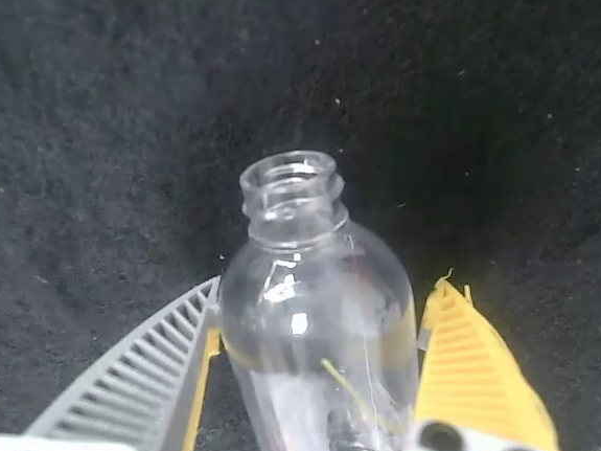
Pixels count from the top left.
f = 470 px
The uncapped bottle near (315, 317) lies at roughly 0.099 m from the camera.
Relative to the camera, point (574, 180) sits at a depth of 0.121 m.
Point (383, 129) sits 0.113 m from the camera.
Point (448, 14) sits 0.102 m from the camera.
The range from the camera to point (157, 55) is 0.101 m.
Relative to the camera, point (254, 359) sits at a depth of 0.102 m.
The depth at point (370, 160) is 0.116 m.
From the look of it, point (578, 100) is 0.113 m from the camera.
